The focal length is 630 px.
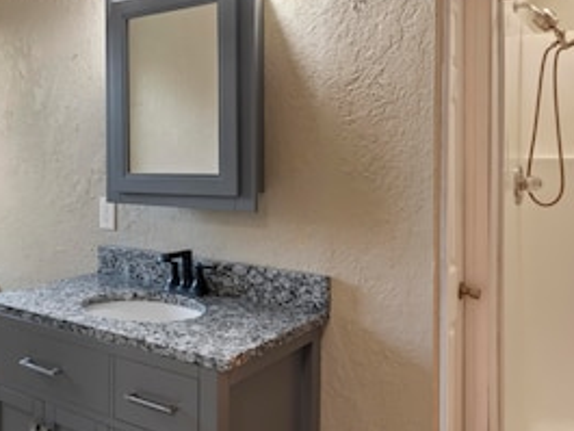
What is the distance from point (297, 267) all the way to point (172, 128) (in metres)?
0.58

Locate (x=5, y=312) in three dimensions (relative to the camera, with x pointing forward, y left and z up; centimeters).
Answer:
(177, 82, -28)

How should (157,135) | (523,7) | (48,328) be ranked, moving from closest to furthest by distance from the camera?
1. (48,328)
2. (157,135)
3. (523,7)

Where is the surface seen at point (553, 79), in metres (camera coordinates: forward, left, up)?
(3.06, -1.17, 0.63)

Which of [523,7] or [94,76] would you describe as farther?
[523,7]

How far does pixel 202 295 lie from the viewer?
2.00 meters

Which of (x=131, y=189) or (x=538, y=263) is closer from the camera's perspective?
(x=131, y=189)

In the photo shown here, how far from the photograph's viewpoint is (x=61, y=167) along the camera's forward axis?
237 cm

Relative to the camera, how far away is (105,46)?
2.18 metres

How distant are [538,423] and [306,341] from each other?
5.65ft

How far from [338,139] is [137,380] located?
2.76ft

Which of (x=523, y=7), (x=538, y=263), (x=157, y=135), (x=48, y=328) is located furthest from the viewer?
(x=538, y=263)

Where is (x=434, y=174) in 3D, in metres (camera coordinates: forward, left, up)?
(1.72, -0.36, 0.11)

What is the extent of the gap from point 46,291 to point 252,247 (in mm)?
672

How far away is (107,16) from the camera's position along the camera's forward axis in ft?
6.74

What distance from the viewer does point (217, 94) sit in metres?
1.87

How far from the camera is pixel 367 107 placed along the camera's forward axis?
69.9 inches

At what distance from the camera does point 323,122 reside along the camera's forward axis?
1835 mm

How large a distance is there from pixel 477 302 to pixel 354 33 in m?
1.12

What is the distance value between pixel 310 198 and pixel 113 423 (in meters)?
0.81

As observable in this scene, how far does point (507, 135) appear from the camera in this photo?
2.64 m

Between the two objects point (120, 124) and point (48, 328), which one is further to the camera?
point (120, 124)

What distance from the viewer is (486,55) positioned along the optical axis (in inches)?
89.8
